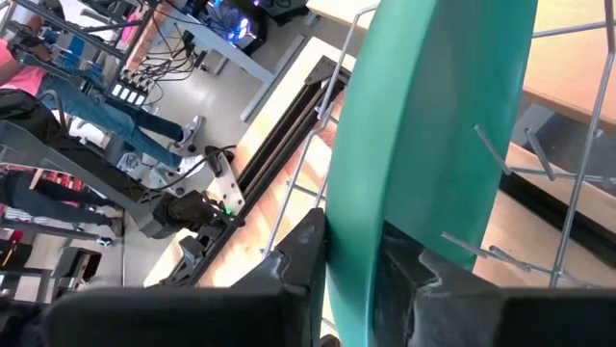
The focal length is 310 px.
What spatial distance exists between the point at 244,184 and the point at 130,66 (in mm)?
1518

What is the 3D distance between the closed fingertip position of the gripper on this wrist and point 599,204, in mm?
268

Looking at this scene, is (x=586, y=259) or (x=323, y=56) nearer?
(x=586, y=259)

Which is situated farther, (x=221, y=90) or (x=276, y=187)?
(x=221, y=90)

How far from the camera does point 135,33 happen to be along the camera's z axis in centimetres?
175.1

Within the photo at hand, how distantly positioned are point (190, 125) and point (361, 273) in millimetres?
2934

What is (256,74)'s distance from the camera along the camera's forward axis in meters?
2.158

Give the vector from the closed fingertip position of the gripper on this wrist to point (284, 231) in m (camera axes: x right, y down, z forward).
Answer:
(-0.048, 0.078, 0.409)

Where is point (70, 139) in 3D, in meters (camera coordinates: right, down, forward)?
(-0.354, -0.050, 0.466)

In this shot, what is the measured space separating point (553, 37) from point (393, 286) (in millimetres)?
388

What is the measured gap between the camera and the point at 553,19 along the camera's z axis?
12.95 inches

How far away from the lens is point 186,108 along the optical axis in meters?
3.203

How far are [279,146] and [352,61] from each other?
19.5 centimetres

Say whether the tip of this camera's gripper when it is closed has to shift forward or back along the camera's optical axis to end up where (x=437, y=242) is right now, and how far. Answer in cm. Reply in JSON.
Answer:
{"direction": "forward", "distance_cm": 7.2}

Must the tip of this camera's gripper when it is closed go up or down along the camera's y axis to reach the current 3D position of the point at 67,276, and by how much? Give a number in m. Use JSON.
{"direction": "down", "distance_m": 0.098}

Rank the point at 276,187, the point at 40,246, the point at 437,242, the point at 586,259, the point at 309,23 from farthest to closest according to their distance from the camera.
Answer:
the point at 40,246, the point at 309,23, the point at 276,187, the point at 586,259, the point at 437,242

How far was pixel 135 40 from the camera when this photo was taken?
171.2cm

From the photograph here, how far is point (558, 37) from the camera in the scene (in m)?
0.325

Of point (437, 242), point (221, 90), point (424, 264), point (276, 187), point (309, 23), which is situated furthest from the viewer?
point (221, 90)

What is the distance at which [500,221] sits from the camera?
0.306 meters

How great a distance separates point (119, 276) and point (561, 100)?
3.431 metres

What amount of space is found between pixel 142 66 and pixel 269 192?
1.717 metres

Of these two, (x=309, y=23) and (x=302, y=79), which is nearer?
(x=302, y=79)

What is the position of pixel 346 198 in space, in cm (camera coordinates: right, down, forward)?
(1.1, 0.7, 8.6)

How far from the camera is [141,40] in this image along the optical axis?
5.524 feet

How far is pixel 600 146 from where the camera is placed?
0.882ft

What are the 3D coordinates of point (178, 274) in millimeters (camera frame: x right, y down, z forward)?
(-265, 208, 644)
